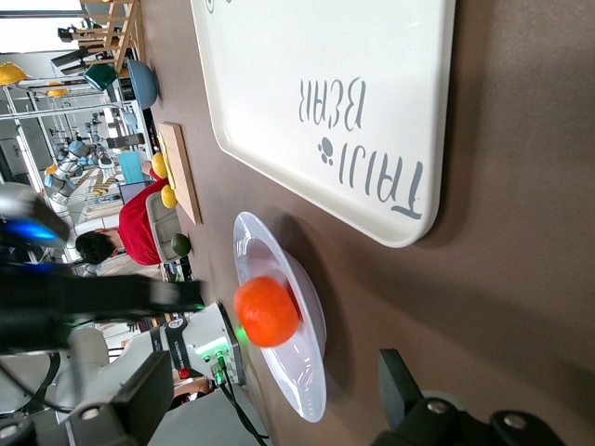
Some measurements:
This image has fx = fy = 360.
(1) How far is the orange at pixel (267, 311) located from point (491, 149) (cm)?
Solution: My estimate is 26.1 centimetres.
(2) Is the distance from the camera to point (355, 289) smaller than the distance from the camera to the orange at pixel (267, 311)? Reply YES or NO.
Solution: YES
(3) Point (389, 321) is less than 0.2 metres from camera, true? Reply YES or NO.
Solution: NO
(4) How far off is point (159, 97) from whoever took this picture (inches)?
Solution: 39.8 inches from the camera.
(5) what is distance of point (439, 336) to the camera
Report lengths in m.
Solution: Around 0.197 metres.
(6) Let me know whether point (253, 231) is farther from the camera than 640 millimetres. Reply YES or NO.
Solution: NO
